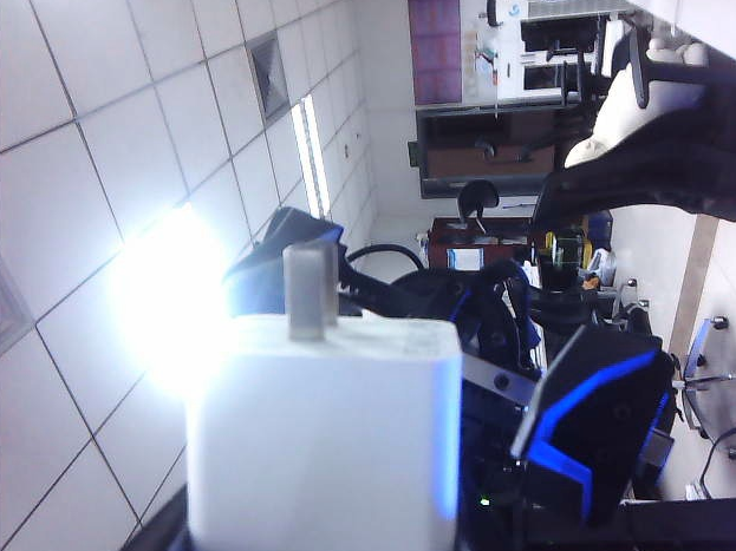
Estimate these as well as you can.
Out of the point at <101, 217> and the white charger near <323, 441>, closest to the camera is the white charger near <323, 441>.
The depth of the point at <405, 293> is 0.2 m.
The depth of the point at <221, 73> is 3.5 m.
The actual distance between the point at <607, 280> and the white charger near <323, 441> is close to 4.9 m.
The distance between the lens and the point at <607, 280> is 4.6 m.
